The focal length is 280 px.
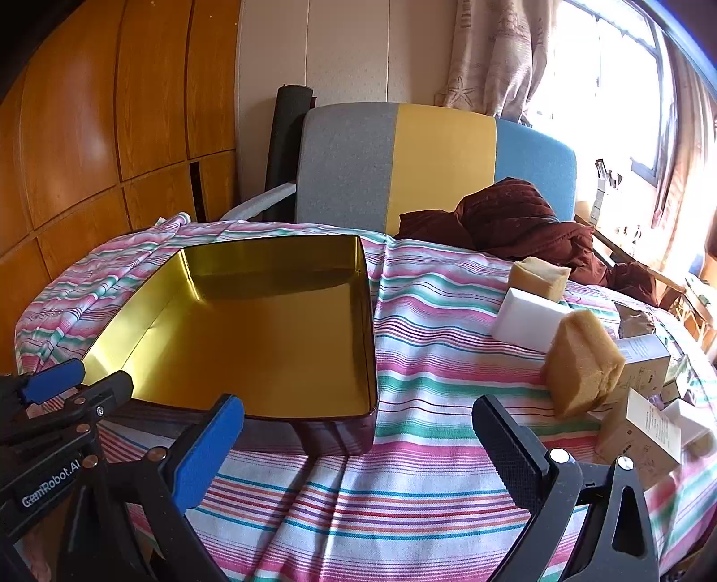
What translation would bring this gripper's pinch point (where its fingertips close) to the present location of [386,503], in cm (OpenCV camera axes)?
(1.7, 8.3, 1.5)

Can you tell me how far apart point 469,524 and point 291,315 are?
0.860 feet

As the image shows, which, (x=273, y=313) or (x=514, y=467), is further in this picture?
(x=273, y=313)

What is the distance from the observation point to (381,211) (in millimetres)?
969

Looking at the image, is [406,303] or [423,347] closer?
[423,347]

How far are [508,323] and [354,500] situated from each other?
0.23 m

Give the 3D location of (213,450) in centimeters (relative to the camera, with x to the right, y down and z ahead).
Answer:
(-5.0, 4.7, 7.8)

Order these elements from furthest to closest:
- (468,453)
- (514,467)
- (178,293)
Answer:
(178,293), (468,453), (514,467)

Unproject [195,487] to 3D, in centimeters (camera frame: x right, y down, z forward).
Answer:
(-5.0, 5.3, 6.2)

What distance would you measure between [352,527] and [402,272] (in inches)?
12.78

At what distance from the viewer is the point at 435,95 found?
89.4cm

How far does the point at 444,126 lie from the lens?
0.80 metres

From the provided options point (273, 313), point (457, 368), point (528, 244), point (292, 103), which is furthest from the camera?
point (292, 103)

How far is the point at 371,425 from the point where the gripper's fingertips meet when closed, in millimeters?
38

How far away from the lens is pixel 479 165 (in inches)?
32.06

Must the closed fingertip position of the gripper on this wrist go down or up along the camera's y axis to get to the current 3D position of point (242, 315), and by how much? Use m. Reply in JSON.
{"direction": "up", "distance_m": 0.035}

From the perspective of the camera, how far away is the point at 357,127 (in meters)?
0.87

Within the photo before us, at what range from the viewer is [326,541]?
0.407 ft

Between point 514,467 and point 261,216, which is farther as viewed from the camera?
point 261,216

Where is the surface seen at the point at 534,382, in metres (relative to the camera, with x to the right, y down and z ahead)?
(0.181, 0.069, 0.233)

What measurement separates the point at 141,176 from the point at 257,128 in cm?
69.2

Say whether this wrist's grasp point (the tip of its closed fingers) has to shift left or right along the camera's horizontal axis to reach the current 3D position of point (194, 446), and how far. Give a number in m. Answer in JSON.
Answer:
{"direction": "left", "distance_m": 0.052}

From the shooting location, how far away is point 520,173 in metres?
0.78

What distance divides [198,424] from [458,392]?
0.21 m

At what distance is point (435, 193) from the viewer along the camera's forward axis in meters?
0.89

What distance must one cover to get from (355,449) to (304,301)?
0.640 ft

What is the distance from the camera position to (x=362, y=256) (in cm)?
32.6
